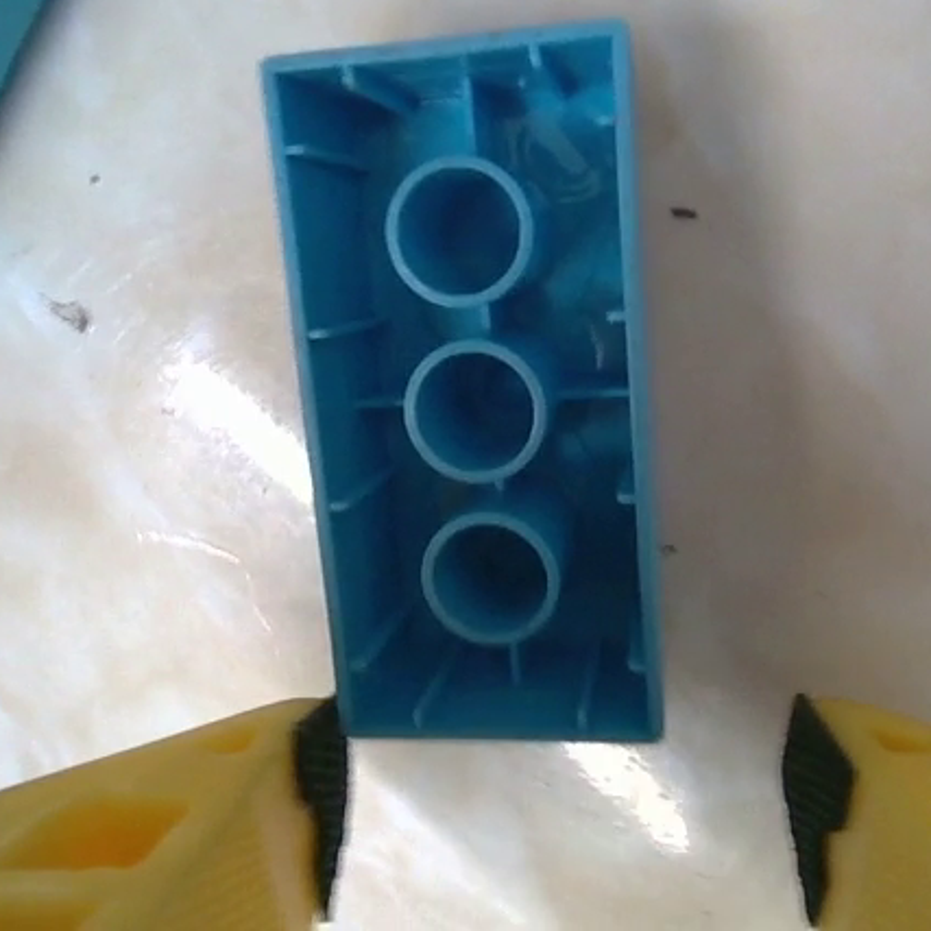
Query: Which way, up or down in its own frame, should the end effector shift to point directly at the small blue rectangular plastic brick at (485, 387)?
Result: Up.
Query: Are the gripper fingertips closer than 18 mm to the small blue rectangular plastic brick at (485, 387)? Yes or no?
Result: No.
